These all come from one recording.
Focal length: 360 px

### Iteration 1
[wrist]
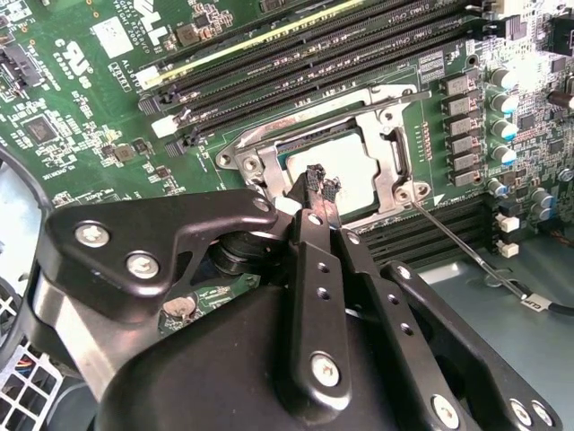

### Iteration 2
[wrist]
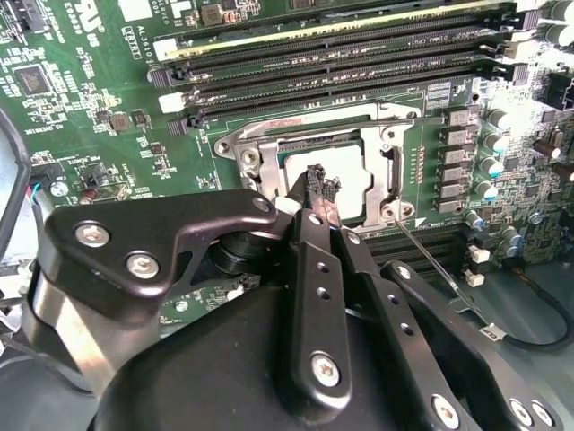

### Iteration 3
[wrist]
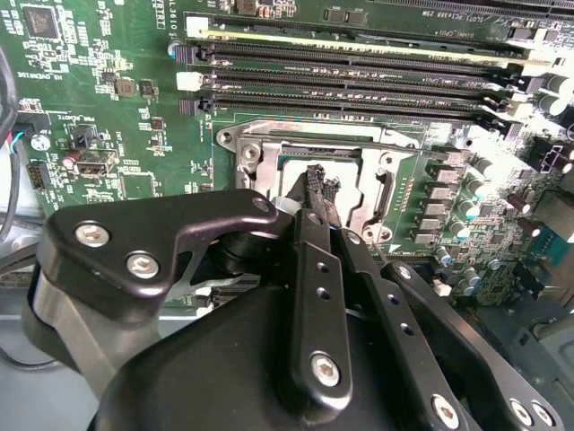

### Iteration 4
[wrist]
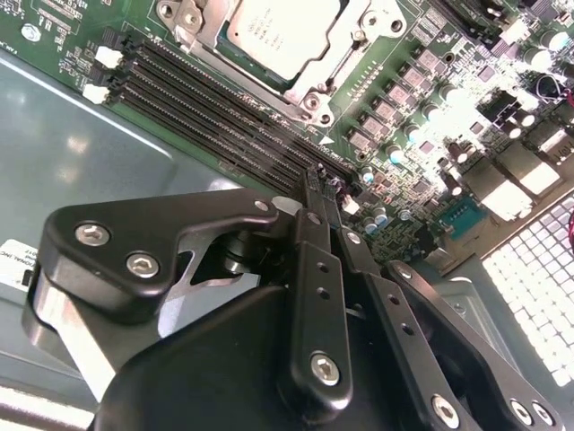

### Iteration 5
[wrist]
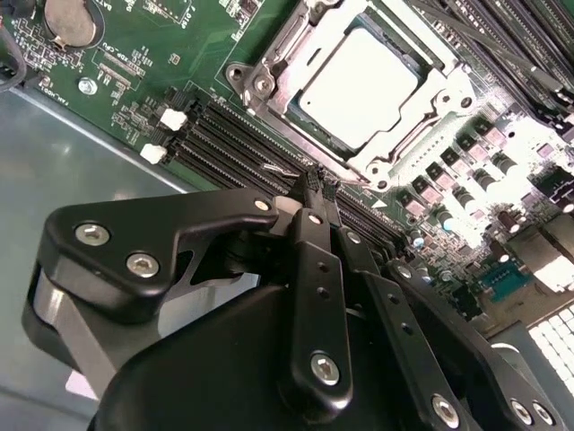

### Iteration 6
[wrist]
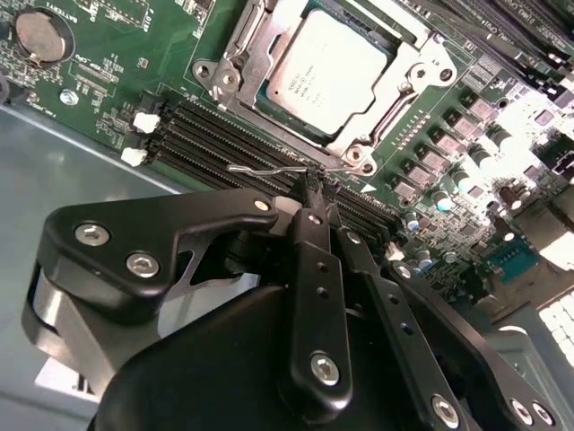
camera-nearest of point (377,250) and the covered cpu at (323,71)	covered cpu at (323,71)
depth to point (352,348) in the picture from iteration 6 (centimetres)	8.2
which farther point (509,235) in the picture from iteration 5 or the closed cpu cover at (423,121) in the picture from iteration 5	point (509,235) in the picture from iteration 5
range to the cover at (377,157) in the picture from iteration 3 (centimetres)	17.7
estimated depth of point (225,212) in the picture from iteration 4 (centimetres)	10.4
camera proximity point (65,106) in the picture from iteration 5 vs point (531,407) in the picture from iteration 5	point (531,407) in the picture from iteration 5
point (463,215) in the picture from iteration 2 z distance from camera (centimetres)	21.1
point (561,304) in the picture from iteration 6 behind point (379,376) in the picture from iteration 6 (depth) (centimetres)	10.6
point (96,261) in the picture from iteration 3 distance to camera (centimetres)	6.8
